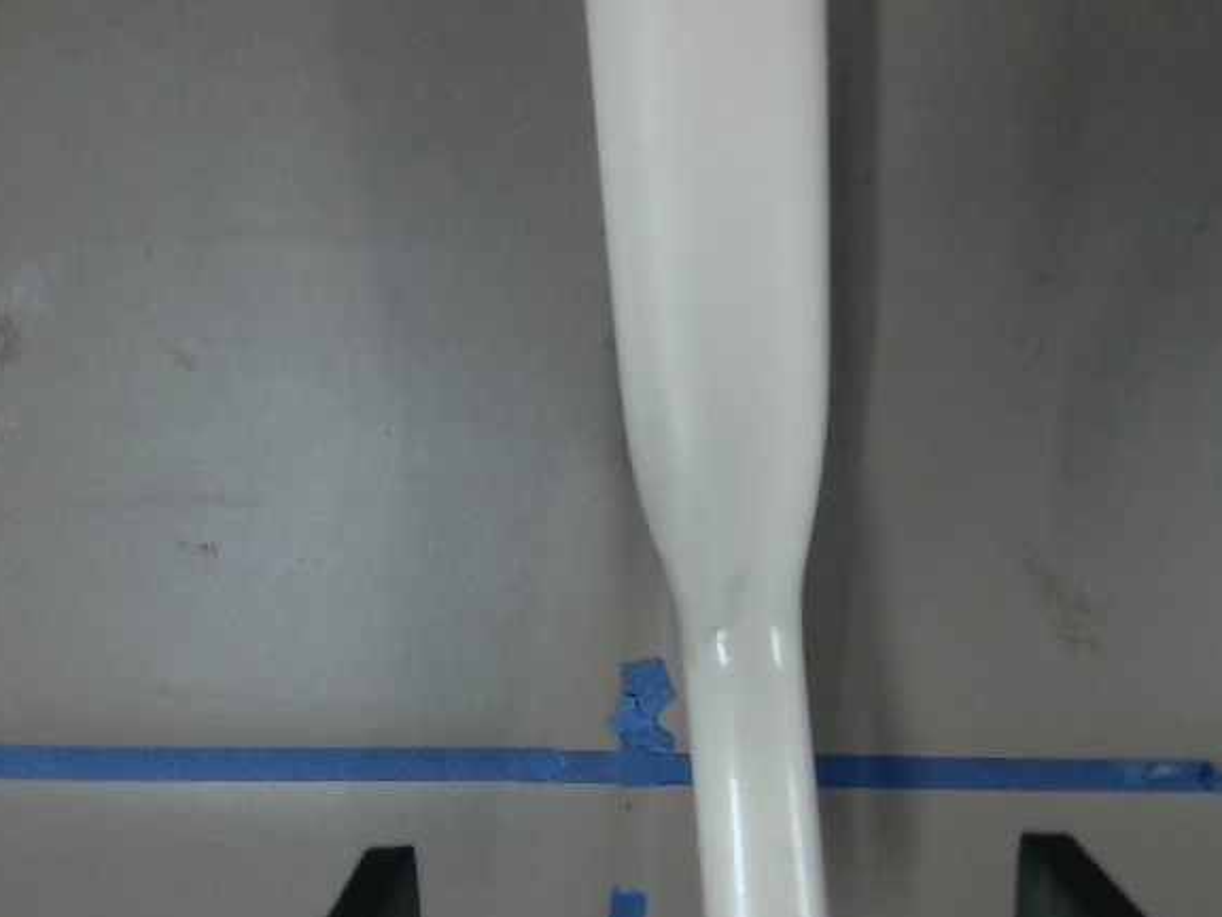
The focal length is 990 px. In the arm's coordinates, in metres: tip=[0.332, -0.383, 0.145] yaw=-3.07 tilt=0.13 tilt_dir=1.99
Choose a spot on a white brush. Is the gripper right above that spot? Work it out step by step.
White brush: at (709, 83)
Spot straight below the gripper: (665, 642)
Gap right in the image ≈ 0.006 m
Gap up in the image ≈ 0.126 m
Image right, in the arm's axes = (cos(yaw), sin(yaw)) = (cos(-3.07), sin(-3.07)) = (-0.997, -0.072)
Image up, in the arm's axes = (-sin(yaw), cos(yaw)) = (0.072, -0.997)
Move = gap right × image right + gap up × image up = 0.006 × (-0.997, -0.072) + 0.126 × (0.072, -0.997) = (0.003, -0.126) m
Goal = tip + move = (0.332, -0.383) + (0.003, -0.126) = (0.335, -0.509) m
Length of the move = √(0.003² + (-0.126)²) = 0.126 m
Lined up (within 0.02 m)? 0.126 ≥ 0.02, so no
